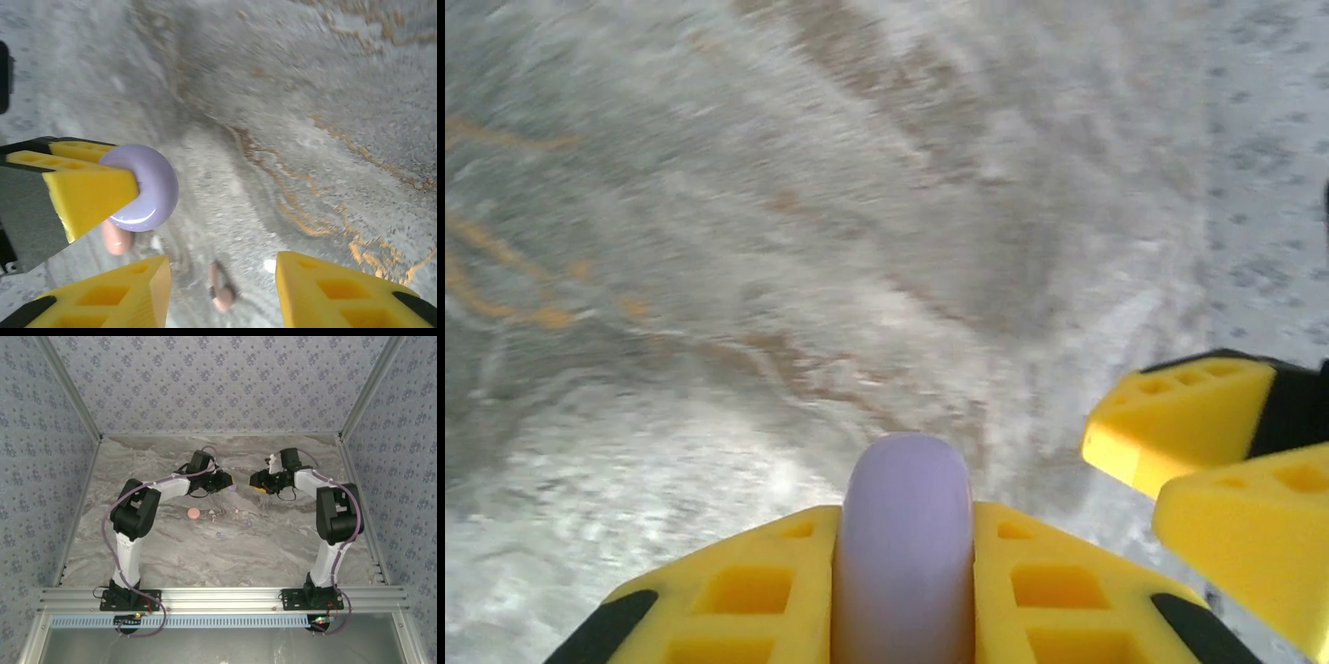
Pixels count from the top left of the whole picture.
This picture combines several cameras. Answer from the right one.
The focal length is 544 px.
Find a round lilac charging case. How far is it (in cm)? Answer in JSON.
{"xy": [905, 553], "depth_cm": 7.0}
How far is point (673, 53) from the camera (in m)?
0.119
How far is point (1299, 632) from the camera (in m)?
0.108
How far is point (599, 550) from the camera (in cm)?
11.2
